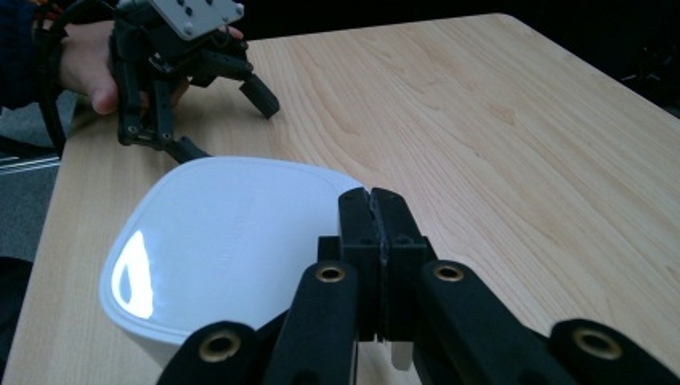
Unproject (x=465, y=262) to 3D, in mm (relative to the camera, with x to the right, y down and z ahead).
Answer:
(90, 50, 246)

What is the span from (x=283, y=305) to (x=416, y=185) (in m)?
0.217

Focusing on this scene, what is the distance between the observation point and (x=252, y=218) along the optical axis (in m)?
0.131

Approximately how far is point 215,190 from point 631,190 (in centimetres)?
34.2

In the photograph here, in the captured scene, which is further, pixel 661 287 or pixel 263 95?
pixel 263 95

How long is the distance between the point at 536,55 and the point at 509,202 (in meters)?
0.286

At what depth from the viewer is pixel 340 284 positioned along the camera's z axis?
6.8 centimetres

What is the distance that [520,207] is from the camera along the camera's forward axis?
28.3cm

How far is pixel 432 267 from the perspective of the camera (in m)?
0.073

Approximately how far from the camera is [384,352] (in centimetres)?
20.4

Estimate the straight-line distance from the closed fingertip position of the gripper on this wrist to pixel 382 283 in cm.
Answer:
3.5

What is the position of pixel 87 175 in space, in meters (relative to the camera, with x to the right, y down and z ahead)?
(-0.210, -0.014, 0.288)

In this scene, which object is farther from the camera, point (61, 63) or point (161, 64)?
point (61, 63)

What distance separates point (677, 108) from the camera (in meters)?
1.518

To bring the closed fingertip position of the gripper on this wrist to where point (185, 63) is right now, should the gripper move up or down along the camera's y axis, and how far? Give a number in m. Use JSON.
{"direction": "up", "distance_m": 0.107}

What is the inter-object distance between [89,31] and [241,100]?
13.6cm

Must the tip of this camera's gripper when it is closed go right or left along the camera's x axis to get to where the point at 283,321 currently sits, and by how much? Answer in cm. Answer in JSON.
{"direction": "left", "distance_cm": 2.0}

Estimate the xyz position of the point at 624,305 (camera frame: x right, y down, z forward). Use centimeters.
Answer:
(18.9, 7.5, 22.9)

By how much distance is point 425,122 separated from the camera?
35.2 centimetres

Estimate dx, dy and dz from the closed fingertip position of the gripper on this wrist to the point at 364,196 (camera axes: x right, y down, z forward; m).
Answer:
(0.000, -0.005, 0.004)

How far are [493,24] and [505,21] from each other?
0.026m

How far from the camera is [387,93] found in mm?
385

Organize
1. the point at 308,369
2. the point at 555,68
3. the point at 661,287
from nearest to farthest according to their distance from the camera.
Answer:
the point at 308,369 < the point at 661,287 < the point at 555,68

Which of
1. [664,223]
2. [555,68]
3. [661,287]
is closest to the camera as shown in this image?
[661,287]

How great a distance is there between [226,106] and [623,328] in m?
0.370

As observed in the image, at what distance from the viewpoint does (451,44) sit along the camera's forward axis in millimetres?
471

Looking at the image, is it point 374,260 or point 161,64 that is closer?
point 374,260
